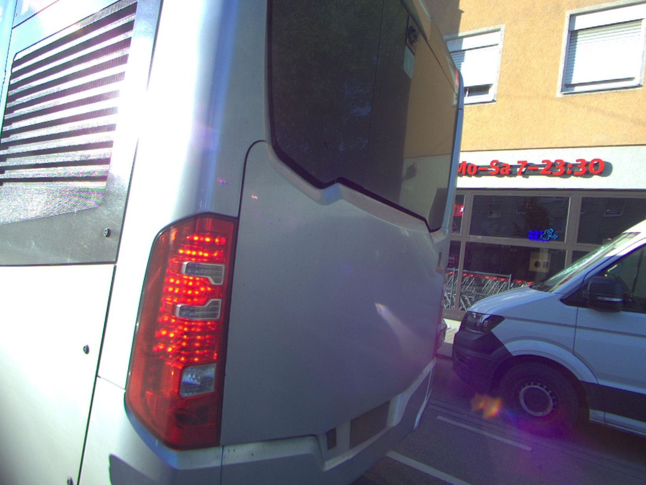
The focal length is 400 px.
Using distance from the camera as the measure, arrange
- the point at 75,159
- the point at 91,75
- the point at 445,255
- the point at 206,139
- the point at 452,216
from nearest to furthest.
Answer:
the point at 206,139 → the point at 75,159 → the point at 91,75 → the point at 445,255 → the point at 452,216

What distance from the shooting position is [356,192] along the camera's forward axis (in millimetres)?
1647

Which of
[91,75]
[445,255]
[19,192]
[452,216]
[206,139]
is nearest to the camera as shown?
[206,139]

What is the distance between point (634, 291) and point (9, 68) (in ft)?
16.3

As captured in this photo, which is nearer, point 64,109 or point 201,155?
point 201,155

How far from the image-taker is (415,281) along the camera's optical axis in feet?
7.44

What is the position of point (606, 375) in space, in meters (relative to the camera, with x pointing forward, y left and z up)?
(3.84, -2.65, -1.20)

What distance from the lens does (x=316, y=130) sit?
1.41m

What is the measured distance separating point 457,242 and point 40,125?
271 cm

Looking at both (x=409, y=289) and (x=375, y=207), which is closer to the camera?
(x=375, y=207)

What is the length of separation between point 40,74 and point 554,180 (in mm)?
8988

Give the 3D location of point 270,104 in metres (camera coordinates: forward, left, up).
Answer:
(1.18, 0.15, 0.39)

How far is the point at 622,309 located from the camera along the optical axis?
3765mm

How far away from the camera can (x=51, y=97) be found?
1917 millimetres

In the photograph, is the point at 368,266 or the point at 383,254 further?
the point at 383,254

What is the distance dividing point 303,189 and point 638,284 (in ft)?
12.6

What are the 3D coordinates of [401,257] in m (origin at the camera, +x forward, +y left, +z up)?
(2.05, -0.40, -0.08)

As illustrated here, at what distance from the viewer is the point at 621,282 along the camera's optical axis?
3857 millimetres

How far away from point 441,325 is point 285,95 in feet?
6.87

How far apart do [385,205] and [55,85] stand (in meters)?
1.67

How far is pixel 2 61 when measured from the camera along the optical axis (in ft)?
6.19

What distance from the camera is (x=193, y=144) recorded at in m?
1.15

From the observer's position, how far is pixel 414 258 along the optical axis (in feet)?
7.34
